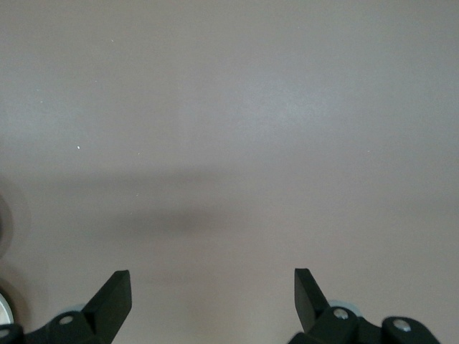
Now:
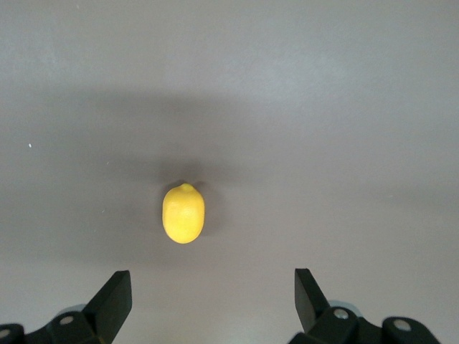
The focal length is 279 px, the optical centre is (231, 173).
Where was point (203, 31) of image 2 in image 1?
[204, 42]
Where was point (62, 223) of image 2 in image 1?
[105, 209]
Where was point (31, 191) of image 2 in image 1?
[79, 185]
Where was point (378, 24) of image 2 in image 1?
[330, 20]
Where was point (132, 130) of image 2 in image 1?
[157, 124]
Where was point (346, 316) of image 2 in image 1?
on the gripper
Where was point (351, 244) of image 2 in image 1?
[346, 197]
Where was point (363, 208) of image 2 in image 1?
[350, 164]
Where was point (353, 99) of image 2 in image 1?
[323, 77]
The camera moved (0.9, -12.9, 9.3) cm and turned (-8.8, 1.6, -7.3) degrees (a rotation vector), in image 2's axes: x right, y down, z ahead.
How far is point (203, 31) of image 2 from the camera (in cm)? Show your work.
In image 1: (204, 42)
Lens distortion: small
Without the rotation = (204, 42) rotated by (8.8, -1.6, 7.3) degrees = (215, -18)
Shift in y = -18 − 31 = -49 px
Pixels from centre = -18 − 173 = -191 px
Depth = (focal length × move down − pixels from centre × move ahead) ÷ shift = (279 × (-12.9) − (-191) × 9.3) ÷ (-49) = (-3599.1 − (-1776.3)) ÷ (-49) = -1822.8 ÷ (-49) = 37.2 cm
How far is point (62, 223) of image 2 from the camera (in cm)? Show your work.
In image 1: (105, 209)
Lens distortion: small
Without the rotation = (105, 209) rotated by (8.8, -1.6, 7.3) degrees = (95, 149)
Shift in y = 149 − 223 = -74 px
Pixels from centre = 149 − 173 = -24 px
Depth = (focal length × move down − pixels from centre × move ahead) ÷ shift = (279 × (-12.9) − (-24) × 9.3) ÷ (-74) = (-3599.1 − (-223.2)) ÷ (-74) = -3375.9 ÷ (-74) = 45.6 cm
